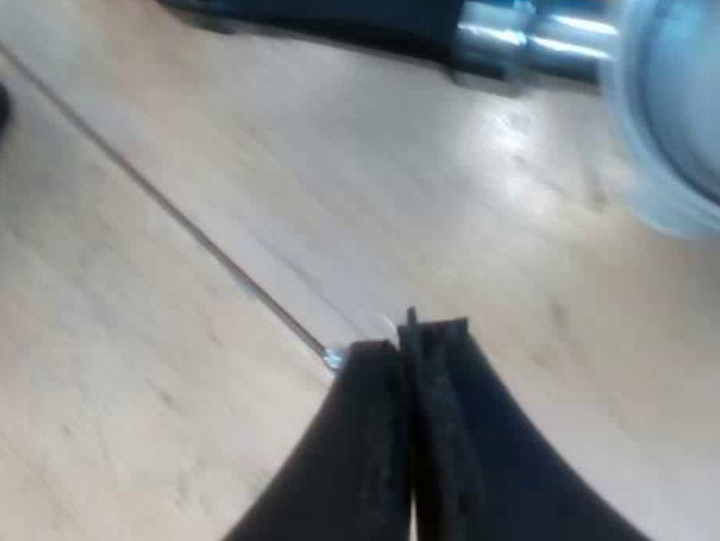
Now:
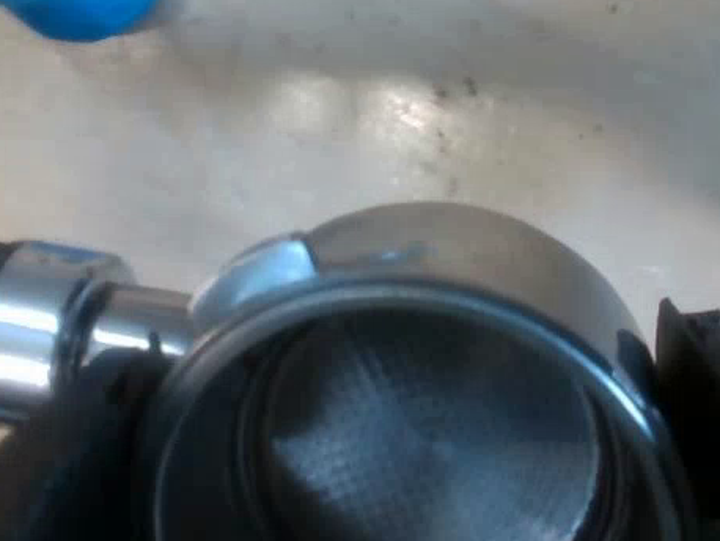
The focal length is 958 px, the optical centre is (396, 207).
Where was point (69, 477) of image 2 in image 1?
on the gripper
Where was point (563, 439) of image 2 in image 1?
out of view
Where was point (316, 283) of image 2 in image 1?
moved
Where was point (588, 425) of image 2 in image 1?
out of view
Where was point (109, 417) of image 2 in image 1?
on the gripper
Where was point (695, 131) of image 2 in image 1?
out of view
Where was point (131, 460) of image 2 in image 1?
on the gripper
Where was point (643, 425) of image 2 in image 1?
out of view
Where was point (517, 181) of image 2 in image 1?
out of view
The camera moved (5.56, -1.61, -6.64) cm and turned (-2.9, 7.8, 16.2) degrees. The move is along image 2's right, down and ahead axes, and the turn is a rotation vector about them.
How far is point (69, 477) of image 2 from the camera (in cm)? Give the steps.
Same point in image 1: it moves with the camera, so can't triangulate
Depth ~ 8.2 cm
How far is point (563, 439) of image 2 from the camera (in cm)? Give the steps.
Same point in image 1: out of view, so can't triangulate
Depth ~ 12.0 cm
